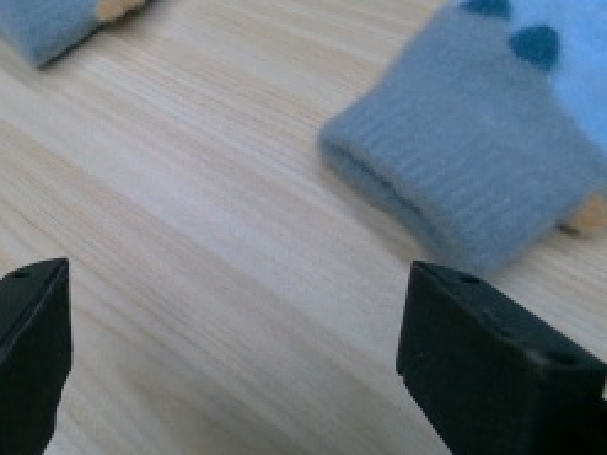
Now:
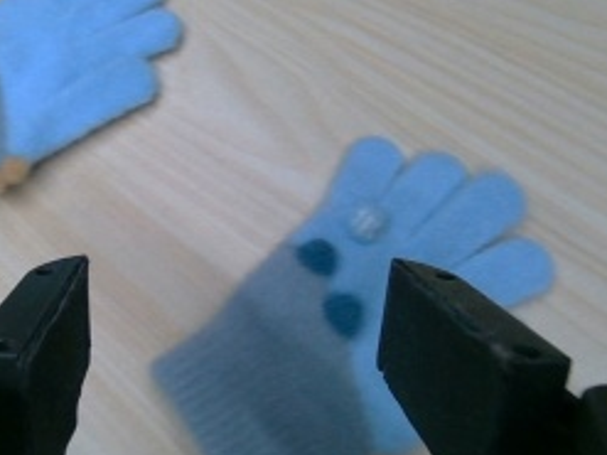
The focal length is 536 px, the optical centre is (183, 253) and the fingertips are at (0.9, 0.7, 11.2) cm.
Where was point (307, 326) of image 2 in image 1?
[494, 68]
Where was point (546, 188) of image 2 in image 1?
out of view
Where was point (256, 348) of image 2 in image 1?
[442, 91]
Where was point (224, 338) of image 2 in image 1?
[405, 86]
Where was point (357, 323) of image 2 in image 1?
[553, 57]
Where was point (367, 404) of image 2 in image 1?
[592, 129]
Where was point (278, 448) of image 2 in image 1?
[495, 181]
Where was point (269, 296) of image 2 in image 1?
[442, 48]
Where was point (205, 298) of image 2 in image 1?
[357, 86]
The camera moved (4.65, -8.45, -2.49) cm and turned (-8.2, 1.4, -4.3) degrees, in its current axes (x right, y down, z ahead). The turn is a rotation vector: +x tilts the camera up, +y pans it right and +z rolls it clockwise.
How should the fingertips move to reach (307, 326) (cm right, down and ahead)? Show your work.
Same point in image 1: (494, 68)
Lens distortion: small
With the camera's turn undone = (494, 68) rotated by (8.2, -1.4, 4.3) degrees = (511, 6)
Shift in y = 6 - 326 = -320 px
Pixels from centre = 6 - 253 = -247 px
Depth = (focal length * move down - pixels from centre * move ahead) / shift = (536 * (-8.45) - (-247) * (-2.49)) / (-320) = (-4529.2 - 615.03) / (-320) = -5144.23 / (-320) = 16.1 cm
Right of the camera = (x - centre x) * depth / focal length = (307 - 183) * 16.1 / 536 = 3.7 cm
Down from the camera = (y - centre y) * depth / focal length = (326 - 253) * 16.1 / 536 = 2.2 cm
Offset = (right, down, depth) - fingertips = (3.7, 2.2, 16.1) - (0.9, 0.7, 11.2) = (2.8, 1.5, 4.9) cm
Would the fingertips close on that exact spot? no
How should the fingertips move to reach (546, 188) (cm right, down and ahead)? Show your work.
Same point in image 1: out of view, so can't triangulate
Depth ≈ 17.7 cm
Right of the camera = (x - centre x) * depth / focal length = (546 - 183) * 17.7 / 536 = 12.0 cm
Down from the camera = (y - centre y) * depth / focal length = (188 - 253) * 17.7 / 536 = -2.1 cm
Offset = (right, down, depth) - fingertips = (12.0, -2.1, 17.7) - (0.9, 0.7, 11.2) = (11.1, -2.8, 6.5) cm
Would the fingertips close on that exact spot? no
